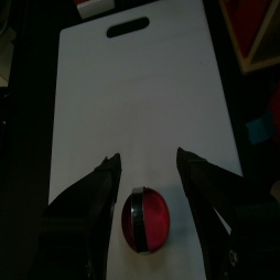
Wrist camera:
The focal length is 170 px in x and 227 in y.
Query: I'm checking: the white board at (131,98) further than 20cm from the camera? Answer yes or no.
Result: Yes
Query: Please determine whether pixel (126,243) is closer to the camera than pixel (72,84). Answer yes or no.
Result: Yes
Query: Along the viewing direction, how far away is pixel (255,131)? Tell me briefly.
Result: Pixel (255,131) is at a depth of 21cm.
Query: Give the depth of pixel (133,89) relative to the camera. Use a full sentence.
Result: Relative to the camera, pixel (133,89) sits at a depth of 27cm.
